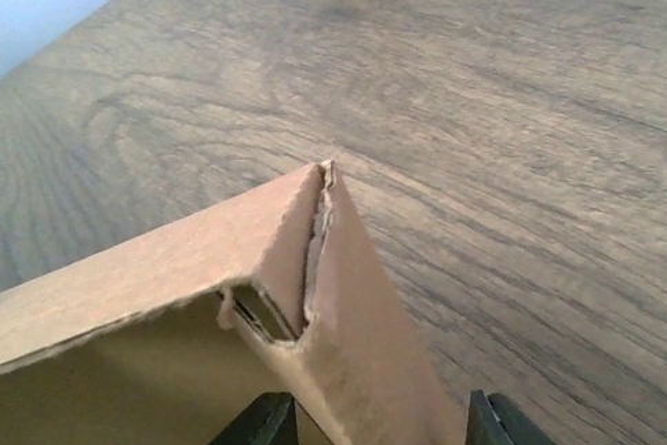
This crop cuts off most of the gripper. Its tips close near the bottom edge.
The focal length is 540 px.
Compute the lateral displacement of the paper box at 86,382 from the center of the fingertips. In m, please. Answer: left 0.068 meters
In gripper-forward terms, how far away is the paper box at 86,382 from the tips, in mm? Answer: 25 millimeters
